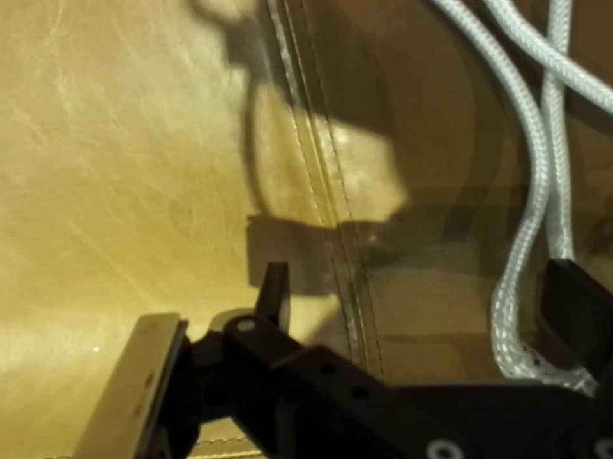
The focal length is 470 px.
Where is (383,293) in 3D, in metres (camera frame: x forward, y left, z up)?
(0.183, -0.030, -0.025)

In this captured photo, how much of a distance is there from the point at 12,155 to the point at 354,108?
0.14m

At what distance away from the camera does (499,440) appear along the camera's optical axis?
0.08m

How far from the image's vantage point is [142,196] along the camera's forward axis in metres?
0.19

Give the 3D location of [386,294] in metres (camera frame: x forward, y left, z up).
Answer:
(0.183, -0.032, -0.026)

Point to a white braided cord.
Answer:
[536, 191]

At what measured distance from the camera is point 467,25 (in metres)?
0.15

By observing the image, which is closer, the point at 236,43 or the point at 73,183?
the point at 236,43

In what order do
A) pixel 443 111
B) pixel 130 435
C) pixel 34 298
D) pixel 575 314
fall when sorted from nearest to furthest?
1. pixel 130 435
2. pixel 575 314
3. pixel 443 111
4. pixel 34 298

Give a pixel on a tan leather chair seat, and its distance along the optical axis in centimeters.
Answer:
[118, 178], 18.9 centimeters

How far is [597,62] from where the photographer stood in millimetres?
151

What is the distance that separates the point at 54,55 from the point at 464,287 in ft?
0.58

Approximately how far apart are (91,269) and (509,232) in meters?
0.17

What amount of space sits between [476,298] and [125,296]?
0.14 metres

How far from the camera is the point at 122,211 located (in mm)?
193

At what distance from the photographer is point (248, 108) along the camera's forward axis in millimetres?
171

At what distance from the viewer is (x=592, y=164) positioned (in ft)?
0.54

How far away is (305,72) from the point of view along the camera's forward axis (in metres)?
0.16
